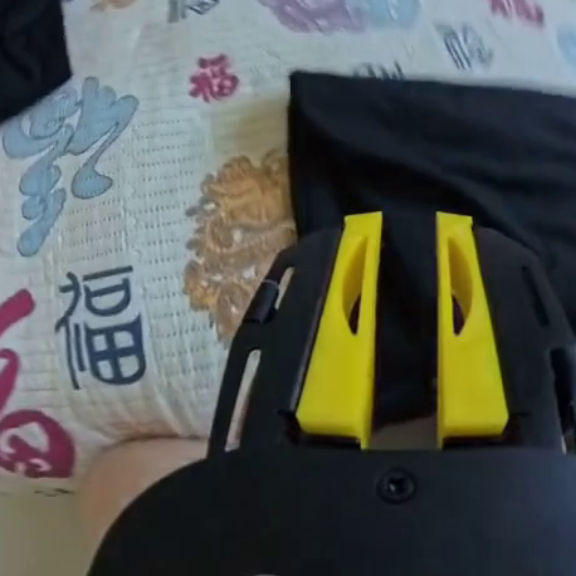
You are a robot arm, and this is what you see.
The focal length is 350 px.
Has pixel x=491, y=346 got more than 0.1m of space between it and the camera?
no
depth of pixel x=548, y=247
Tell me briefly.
I'd say 0.248m.
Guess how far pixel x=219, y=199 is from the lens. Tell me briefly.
0.264m from the camera.
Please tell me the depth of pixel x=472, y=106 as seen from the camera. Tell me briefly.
The depth is 0.241m.
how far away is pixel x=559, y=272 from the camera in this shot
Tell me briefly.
Around 0.247m.
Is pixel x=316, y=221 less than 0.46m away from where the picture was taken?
yes
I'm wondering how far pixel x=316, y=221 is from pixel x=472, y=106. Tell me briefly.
Roughly 0.168m.
